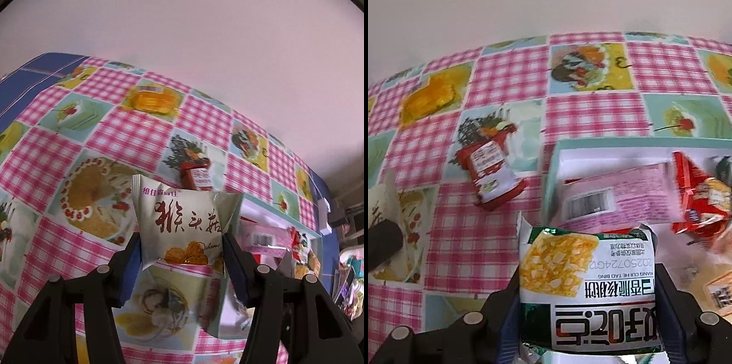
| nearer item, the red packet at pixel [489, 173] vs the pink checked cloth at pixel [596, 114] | the red packet |
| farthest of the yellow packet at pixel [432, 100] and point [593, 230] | the yellow packet at pixel [432, 100] |
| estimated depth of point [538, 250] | 10.4 centimetres |
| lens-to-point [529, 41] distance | 41.1 centimetres |
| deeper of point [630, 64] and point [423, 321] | point [630, 64] |
